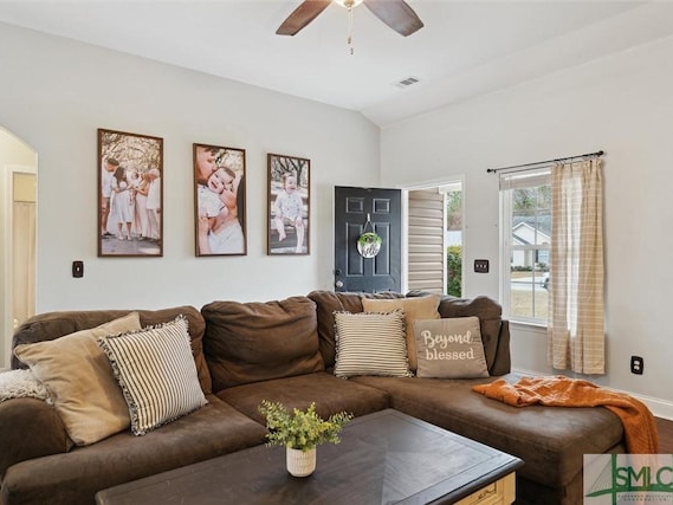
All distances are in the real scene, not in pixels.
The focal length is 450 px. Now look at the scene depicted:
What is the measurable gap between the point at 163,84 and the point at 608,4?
3.44 meters

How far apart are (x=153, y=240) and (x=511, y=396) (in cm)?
302

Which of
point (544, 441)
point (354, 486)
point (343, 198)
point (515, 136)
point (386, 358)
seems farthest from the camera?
point (343, 198)

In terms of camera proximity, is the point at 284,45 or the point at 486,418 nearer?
the point at 486,418

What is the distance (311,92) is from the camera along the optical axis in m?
4.66

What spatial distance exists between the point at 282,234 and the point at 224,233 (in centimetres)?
65

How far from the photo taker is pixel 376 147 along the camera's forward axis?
552 centimetres

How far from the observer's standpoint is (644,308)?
3409mm

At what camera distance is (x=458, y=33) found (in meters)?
3.39

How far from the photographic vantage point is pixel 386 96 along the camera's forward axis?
476cm

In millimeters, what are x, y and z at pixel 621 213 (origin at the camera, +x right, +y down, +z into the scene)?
(2213, -304, 3518)

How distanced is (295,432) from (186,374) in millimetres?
891

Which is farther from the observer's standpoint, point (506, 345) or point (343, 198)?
point (343, 198)

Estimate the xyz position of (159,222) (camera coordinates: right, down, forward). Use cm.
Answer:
(-153, -26, 382)

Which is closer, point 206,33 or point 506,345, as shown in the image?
point 506,345

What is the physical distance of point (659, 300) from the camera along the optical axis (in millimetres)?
3333

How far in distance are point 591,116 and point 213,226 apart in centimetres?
337

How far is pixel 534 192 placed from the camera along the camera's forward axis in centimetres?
417

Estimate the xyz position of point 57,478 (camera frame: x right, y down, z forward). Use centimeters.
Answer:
(-93, 75, 146)

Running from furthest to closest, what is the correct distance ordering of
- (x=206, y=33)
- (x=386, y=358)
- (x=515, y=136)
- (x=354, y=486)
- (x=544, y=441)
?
(x=515, y=136) → (x=206, y=33) → (x=386, y=358) → (x=544, y=441) → (x=354, y=486)

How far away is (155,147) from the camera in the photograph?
3.82 metres

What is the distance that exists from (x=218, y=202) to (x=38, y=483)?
2988 millimetres

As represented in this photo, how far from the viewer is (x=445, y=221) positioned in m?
6.04
